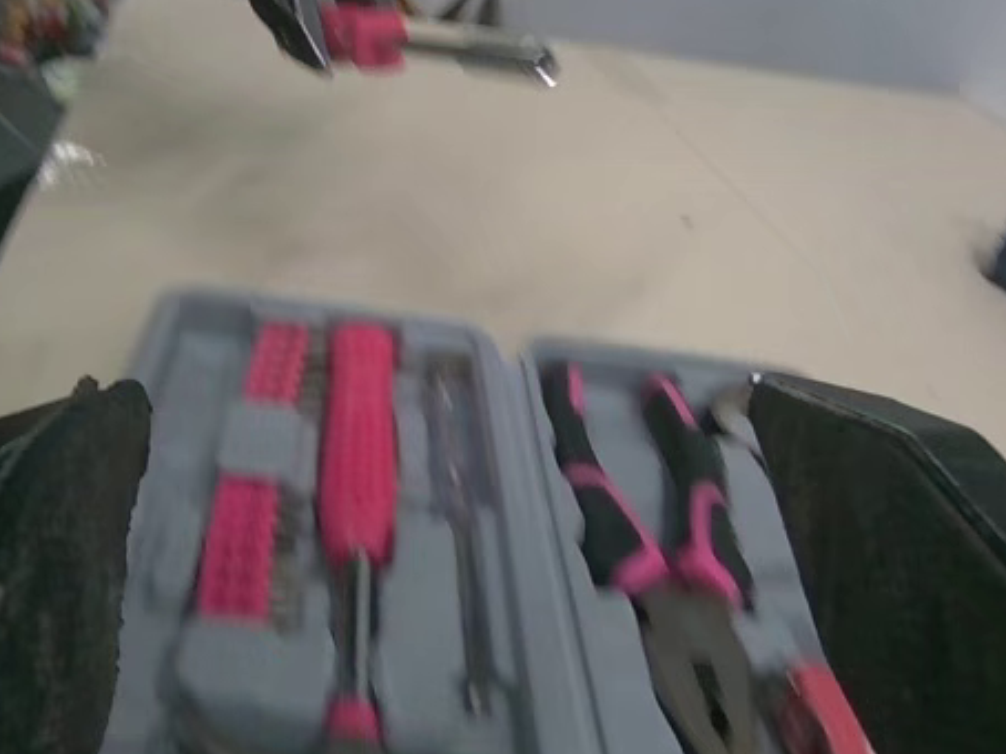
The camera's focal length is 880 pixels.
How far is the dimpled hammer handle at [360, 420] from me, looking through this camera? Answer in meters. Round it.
0.26

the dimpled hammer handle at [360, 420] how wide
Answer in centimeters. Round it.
2

